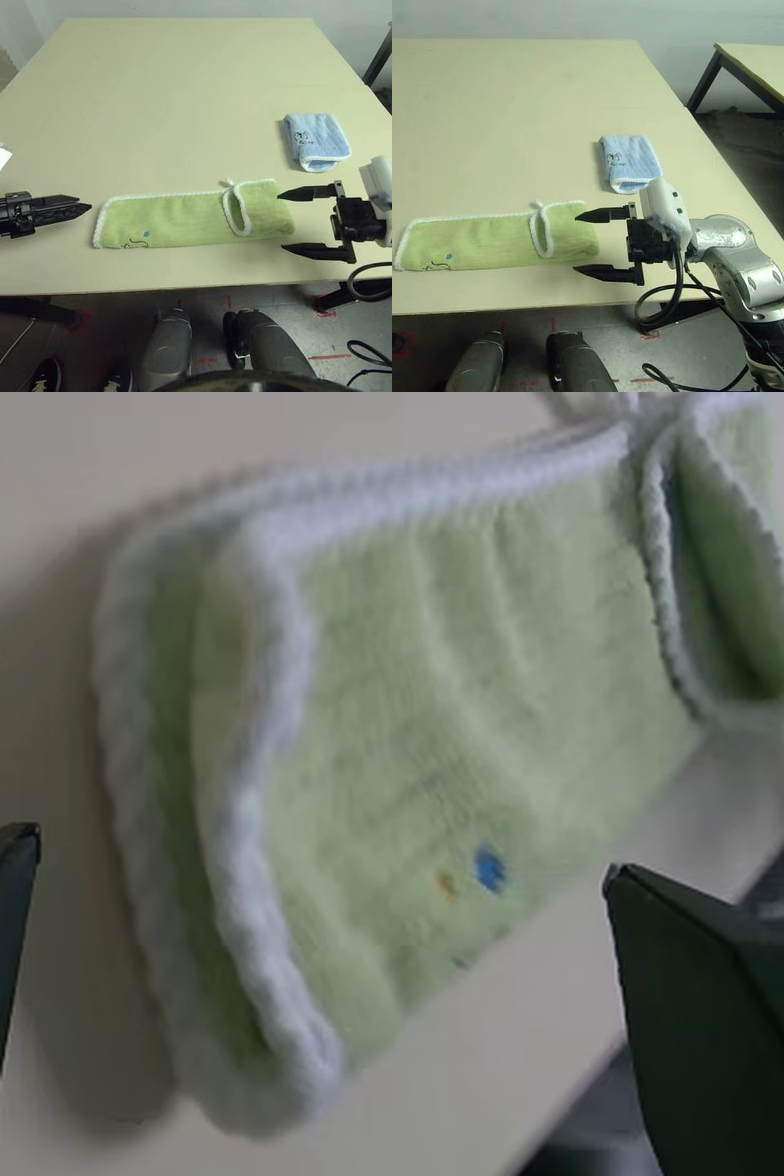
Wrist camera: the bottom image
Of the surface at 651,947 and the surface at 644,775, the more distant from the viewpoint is the surface at 644,775.
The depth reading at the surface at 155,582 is 0.176 m.
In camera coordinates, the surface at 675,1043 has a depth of 0.108 m.
